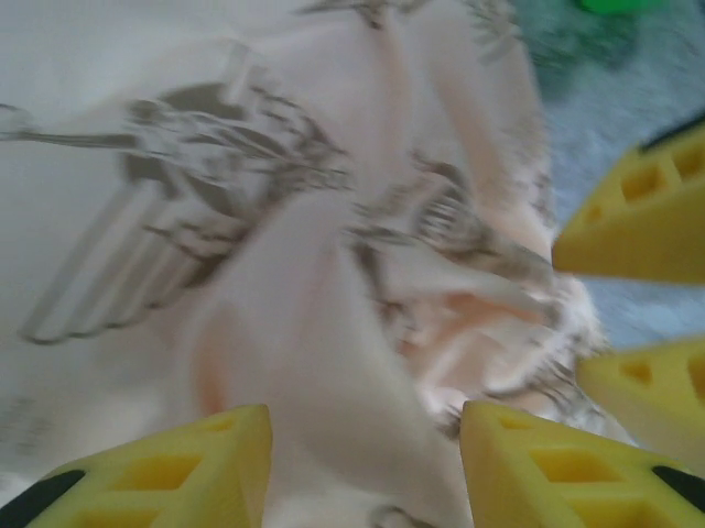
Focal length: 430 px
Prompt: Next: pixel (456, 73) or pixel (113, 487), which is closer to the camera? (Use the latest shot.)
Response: Pixel (113, 487)

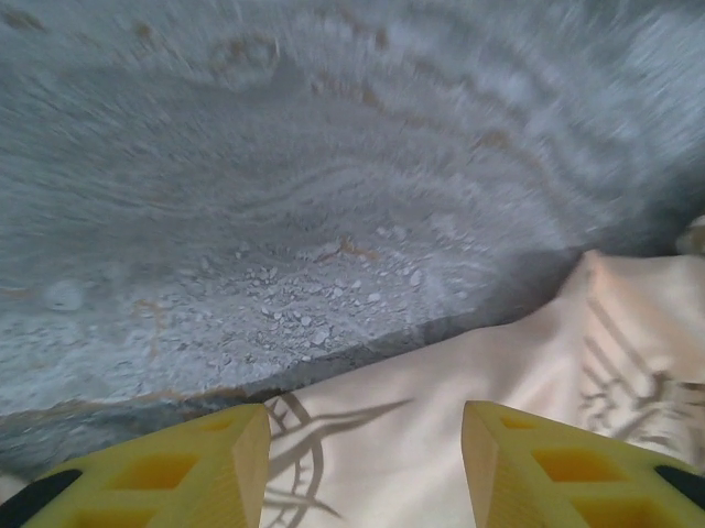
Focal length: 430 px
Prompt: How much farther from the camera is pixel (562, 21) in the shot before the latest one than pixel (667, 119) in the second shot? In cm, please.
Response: 15.1 cm

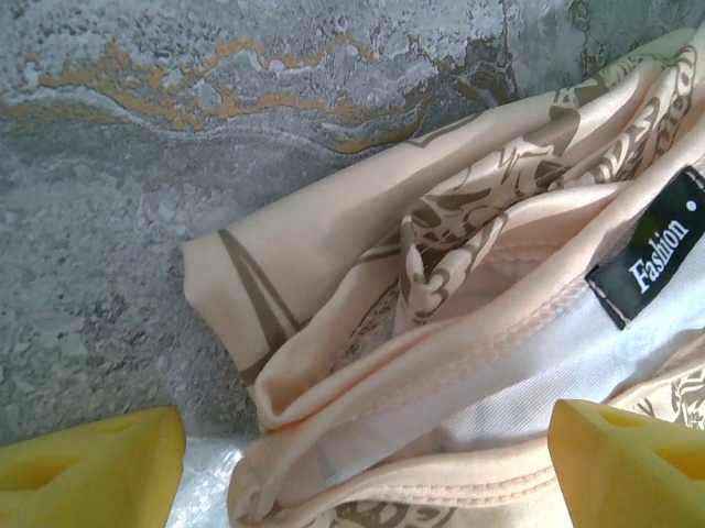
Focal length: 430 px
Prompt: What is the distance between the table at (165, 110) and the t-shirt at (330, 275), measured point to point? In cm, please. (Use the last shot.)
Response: Approximately 4.7 cm

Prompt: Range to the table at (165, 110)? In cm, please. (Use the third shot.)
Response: Approximately 8.4 cm

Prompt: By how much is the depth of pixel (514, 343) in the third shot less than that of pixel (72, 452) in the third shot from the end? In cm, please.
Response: 4.0 cm

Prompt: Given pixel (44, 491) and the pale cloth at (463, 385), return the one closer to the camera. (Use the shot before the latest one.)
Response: Pixel (44, 491)

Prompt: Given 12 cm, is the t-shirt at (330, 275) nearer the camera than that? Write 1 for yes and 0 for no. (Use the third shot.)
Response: 1

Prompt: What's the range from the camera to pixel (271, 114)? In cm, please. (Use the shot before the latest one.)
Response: Approximately 13.7 cm

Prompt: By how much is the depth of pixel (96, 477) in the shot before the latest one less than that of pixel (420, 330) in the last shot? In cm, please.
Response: 2.7 cm

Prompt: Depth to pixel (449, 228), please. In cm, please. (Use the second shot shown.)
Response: Approximately 14.9 cm

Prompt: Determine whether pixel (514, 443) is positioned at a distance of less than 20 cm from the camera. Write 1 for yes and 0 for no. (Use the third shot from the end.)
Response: 1

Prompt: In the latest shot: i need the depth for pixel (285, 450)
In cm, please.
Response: Approximately 8.0 cm

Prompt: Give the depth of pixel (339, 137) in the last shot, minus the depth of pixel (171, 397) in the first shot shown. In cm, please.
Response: -3.9 cm

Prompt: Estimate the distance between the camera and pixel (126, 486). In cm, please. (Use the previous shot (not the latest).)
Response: Approximately 6.3 cm

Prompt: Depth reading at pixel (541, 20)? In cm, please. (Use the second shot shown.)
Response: Approximately 14.5 cm

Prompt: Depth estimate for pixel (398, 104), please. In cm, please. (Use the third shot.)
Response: Approximately 11.2 cm

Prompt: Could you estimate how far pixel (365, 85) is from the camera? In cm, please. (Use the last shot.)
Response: Approximately 10.7 cm

